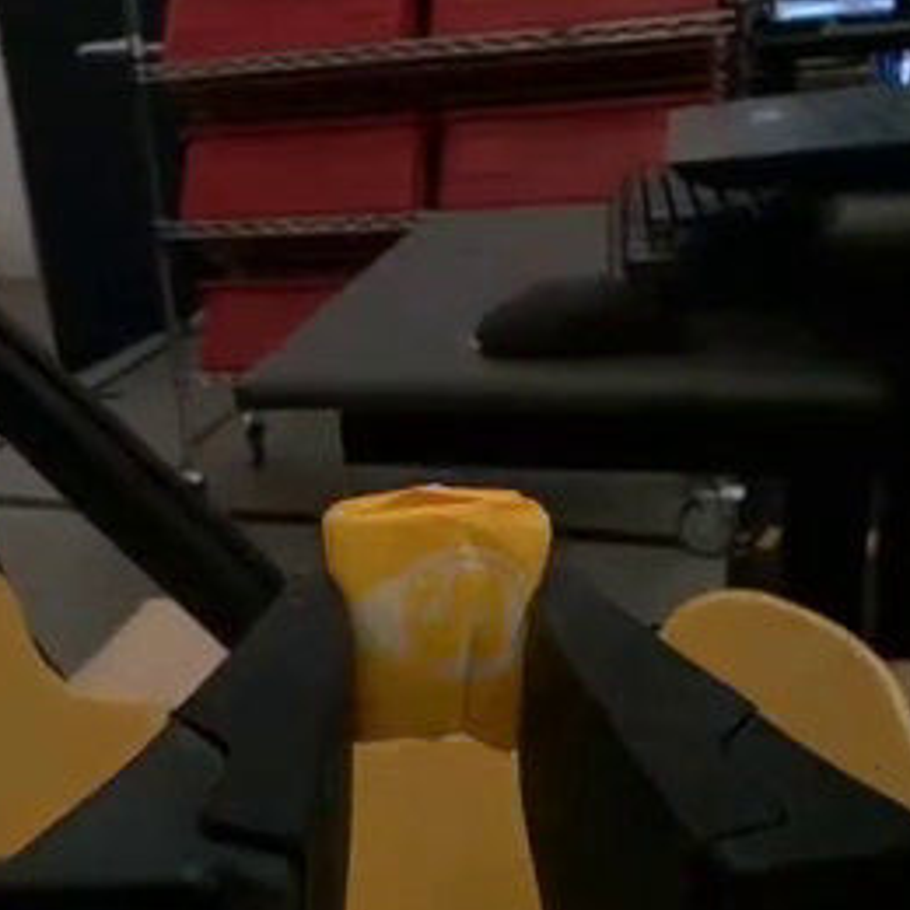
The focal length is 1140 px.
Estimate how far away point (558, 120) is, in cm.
206.9
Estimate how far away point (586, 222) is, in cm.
102.3
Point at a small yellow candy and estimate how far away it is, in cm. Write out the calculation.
Position in the image: (439, 547)
Edges: (424, 736), (438, 488)
Apparent span = sqrt((438 - 424)^2 + (736 - 488)^2) = 248 px
Real span ≈ 2.2 cm
Depth = focal length * real span / apparent span = 1140 * 2.2 / 248 = 10.1 cm
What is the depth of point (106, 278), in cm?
335.9
